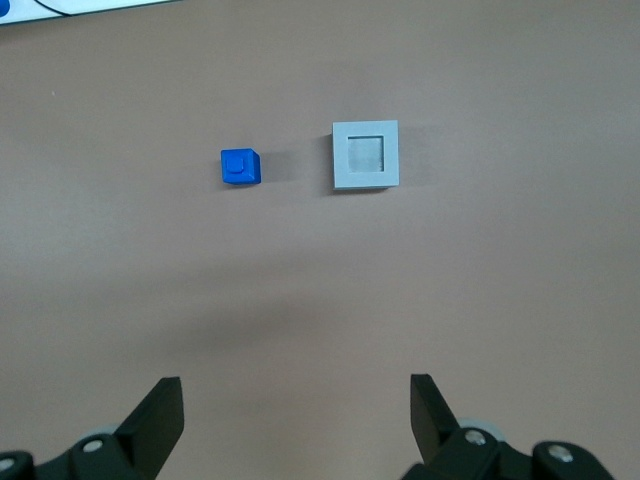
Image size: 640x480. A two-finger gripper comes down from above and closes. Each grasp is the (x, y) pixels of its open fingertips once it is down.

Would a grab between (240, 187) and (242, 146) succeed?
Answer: Yes

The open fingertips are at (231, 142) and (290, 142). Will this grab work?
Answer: No

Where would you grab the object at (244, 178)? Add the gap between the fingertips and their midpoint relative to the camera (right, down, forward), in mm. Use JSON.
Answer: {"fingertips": [[219, 168], [264, 166]], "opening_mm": 67, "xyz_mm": [-123, -108, 570]}

